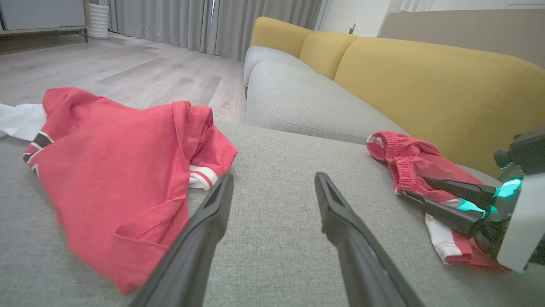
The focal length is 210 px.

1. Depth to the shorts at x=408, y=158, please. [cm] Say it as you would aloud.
thirty centimetres
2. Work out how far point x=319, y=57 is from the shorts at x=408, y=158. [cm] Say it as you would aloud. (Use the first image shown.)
one hundred eighty-four centimetres
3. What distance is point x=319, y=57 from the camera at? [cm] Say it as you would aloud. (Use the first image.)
one hundred eighty-six centimetres
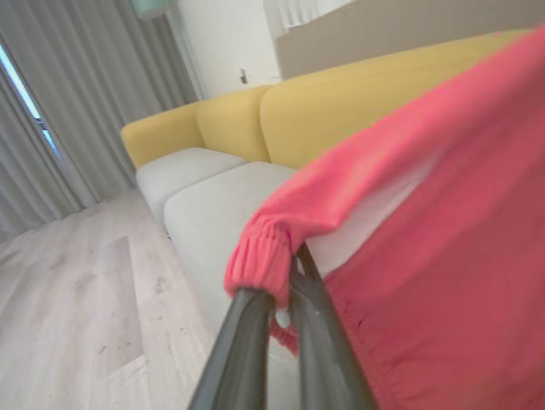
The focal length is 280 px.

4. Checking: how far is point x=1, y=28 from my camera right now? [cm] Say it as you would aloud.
two hundred thirty-two centimetres
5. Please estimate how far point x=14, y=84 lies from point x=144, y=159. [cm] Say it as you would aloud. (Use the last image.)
one hundred forty-two centimetres
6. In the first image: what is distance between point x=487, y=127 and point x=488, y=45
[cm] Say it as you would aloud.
fifty-five centimetres
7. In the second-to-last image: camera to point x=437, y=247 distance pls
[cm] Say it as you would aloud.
twenty-one centimetres
